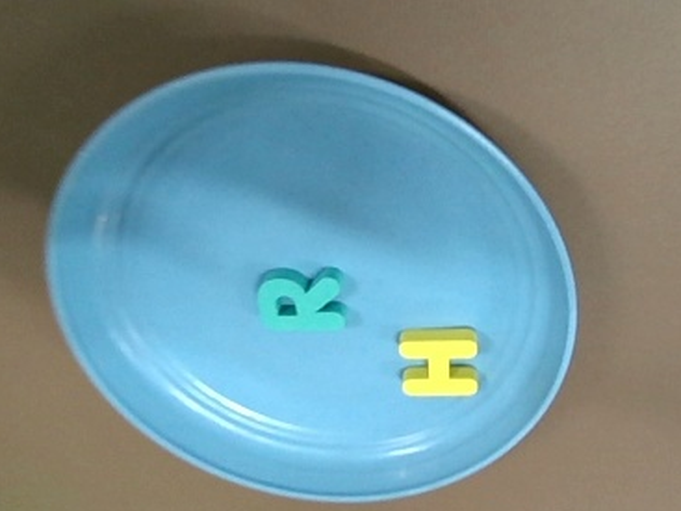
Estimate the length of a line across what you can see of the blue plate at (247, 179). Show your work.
Actual span ≈ 19.1 cm
Edge pixels: (49, 282), (572, 282)
Span in pixels = 572 − 49 = 523 px
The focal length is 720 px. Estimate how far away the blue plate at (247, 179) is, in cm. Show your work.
Depth = focal length × actual span / span in pixels = 720 × 19.1 / 523 = 26.3 cm
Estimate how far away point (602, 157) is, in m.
0.248
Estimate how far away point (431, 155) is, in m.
0.246
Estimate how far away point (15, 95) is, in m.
0.251
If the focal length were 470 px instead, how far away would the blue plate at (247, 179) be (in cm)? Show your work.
Depth = focal length × actual span / span in pixels = 470 × 19.1 / 523 = 17.2 cm
